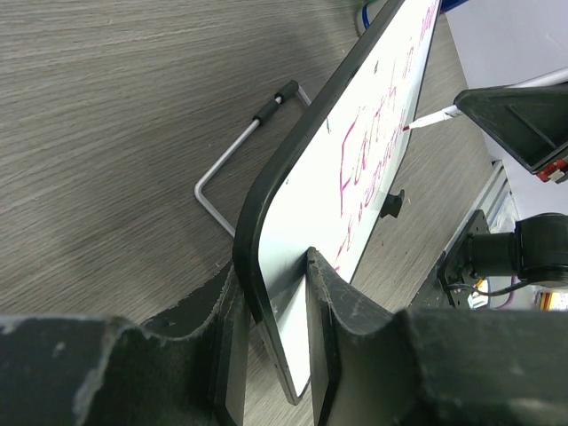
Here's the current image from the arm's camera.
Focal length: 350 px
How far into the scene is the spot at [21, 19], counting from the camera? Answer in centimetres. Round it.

approx. 18 cm

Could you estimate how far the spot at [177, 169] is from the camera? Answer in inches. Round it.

approx. 9 in

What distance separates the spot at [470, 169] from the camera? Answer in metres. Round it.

approx. 0.60 m

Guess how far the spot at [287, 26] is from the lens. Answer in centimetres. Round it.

approx. 33 cm

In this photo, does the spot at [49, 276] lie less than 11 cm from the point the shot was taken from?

no

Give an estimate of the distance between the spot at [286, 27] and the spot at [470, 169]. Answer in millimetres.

approx. 434 mm

